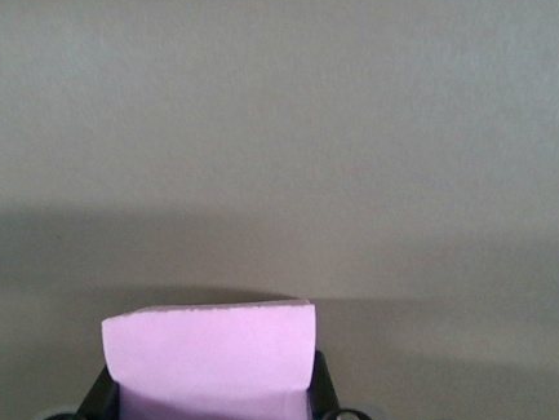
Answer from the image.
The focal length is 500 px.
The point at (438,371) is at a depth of 20 cm.
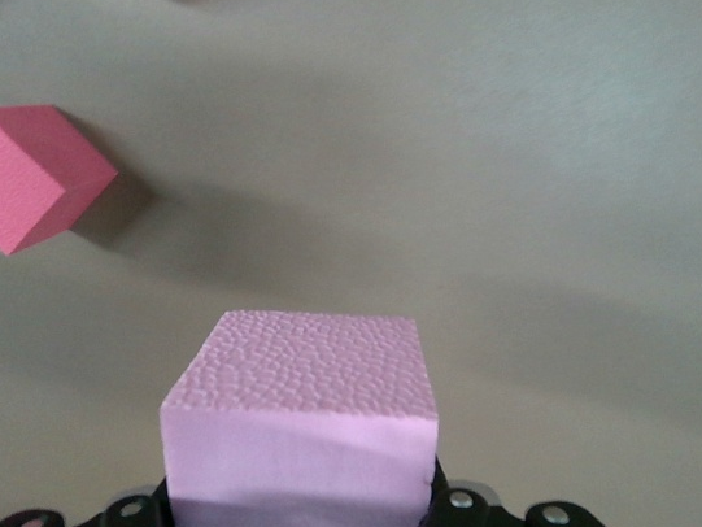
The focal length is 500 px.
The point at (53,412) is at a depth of 40 cm.
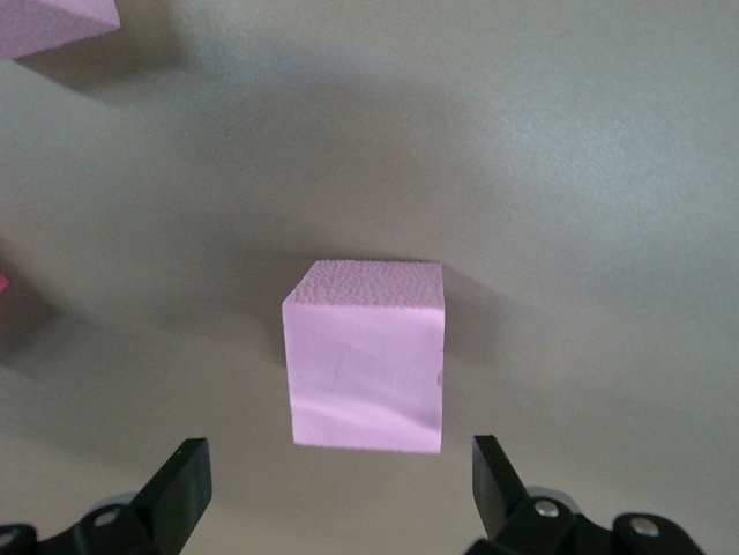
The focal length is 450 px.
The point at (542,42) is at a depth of 18 cm.
